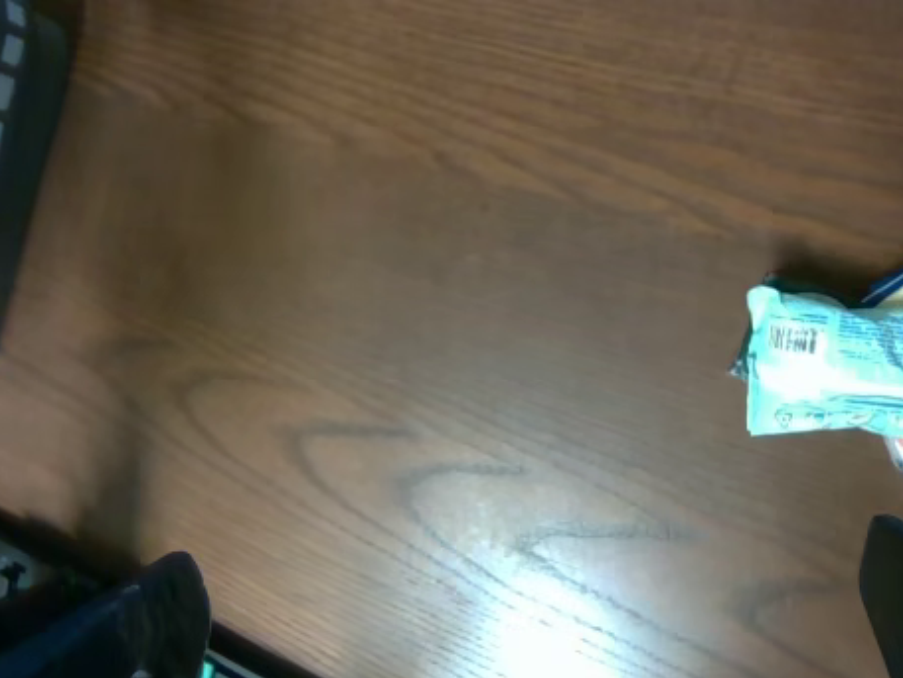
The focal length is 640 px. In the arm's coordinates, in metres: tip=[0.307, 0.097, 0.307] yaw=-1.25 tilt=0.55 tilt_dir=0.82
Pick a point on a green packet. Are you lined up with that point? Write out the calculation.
Green packet: pixel (890, 368)
Where the gripper would land: (661, 436)
Gap right in the picture ~ 0.112 m
Gap up in the picture ~ 0.040 m
Picture right, in the arm's axes = (cos(yaw), sin(yaw)) = (cos(-1.25), sin(-1.25)) = (0.315, -0.949)
Picture up, in the arm's axes = (-sin(yaw), cos(yaw)) = (0.949, 0.315)
Move = gap right * picture right + gap up * picture up = 0.112 * (0.315, -0.949) + 0.040 * (0.949, 0.315) = (0.073, -0.094) m
Goal = tip + move = (0.307, 0.097) + (0.073, -0.094) = (0.380, 0.003) m
Distance to move = sqrt(0.073**2 + (-0.094)**2) = 0.119 m
Lined up (within 0.02 m)? 0.119 >= 0.02, so no
